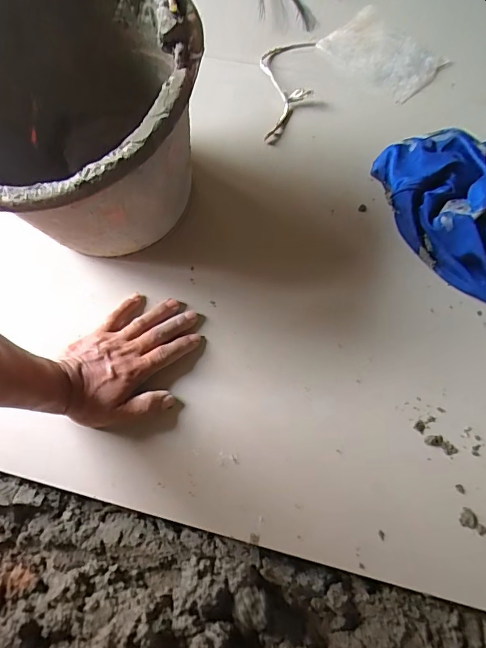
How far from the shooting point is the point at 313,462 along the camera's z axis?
0.415m

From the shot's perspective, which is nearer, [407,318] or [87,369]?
[87,369]

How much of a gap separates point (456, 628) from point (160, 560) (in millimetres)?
273

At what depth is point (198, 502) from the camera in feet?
1.340

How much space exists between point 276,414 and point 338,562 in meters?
0.140

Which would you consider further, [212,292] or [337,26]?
[337,26]

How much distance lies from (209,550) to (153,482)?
83 millimetres

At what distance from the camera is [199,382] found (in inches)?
17.59

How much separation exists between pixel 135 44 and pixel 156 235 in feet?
0.678

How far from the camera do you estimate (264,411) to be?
436mm

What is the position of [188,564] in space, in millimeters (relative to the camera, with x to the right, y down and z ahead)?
(-53, 234, 421)

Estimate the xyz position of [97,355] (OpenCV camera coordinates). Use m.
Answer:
(-0.147, 0.031, 0.428)

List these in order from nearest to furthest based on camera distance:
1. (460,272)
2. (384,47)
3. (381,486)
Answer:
(381,486) → (460,272) → (384,47)

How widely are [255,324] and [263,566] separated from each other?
0.233 metres

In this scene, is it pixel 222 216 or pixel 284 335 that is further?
pixel 222 216

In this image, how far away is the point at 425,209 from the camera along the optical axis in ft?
1.488

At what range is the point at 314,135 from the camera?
541 mm

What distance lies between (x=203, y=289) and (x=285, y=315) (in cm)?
9.9

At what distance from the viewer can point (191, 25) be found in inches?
13.77

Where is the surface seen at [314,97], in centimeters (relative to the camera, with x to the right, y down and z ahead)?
(9.7, -30.5, 55.6)

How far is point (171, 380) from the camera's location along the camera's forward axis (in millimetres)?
439

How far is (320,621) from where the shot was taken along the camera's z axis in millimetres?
402

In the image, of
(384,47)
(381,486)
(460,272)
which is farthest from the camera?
(384,47)
